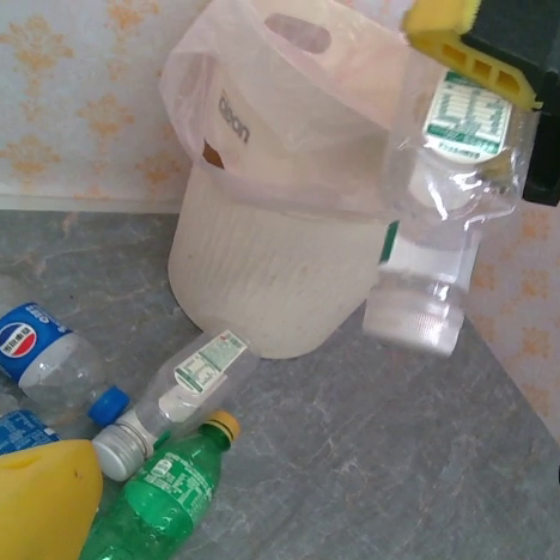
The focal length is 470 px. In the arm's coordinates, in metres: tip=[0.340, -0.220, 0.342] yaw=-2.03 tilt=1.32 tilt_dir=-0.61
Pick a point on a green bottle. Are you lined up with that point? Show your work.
Green bottle: pixel (153, 497)
Where the gripper would land if lowered straight down: below the image
Offset right in the image ≈ 0.008 m
Offset up in the image ≈ 0.095 m
Image right, in the arm's axes = (cos(yaw), sin(yaw)) = (cos(-2.03), sin(-2.03)) = (-0.443, -0.896)
Image up, in the arm's axes = (-sin(yaw), cos(yaw)) = (0.896, -0.443)
Move = offset right × image right + offset up × image up = 0.008 × (-0.443, -0.896) + 0.095 × (0.896, -0.443) = (0.082, -0.049) m
New position = tip + move = (0.340, -0.220) + (0.082, -0.049) = (0.422, -0.269) m
Distance to move = √(0.082² + (-0.049)²) = 0.096 m
Lined up (within 0.02 m)? 0.096 ≥ 0.02, so no
